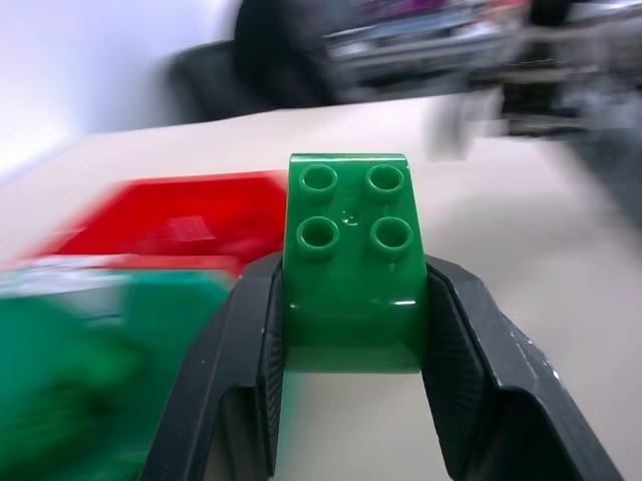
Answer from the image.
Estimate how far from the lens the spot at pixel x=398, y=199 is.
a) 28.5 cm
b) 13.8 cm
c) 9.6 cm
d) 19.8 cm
c)

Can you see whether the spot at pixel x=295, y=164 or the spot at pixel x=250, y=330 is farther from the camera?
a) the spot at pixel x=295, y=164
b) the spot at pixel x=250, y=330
a)

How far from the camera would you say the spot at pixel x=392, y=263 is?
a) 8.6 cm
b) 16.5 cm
a)

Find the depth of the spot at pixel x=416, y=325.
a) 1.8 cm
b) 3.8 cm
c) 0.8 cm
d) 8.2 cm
d)

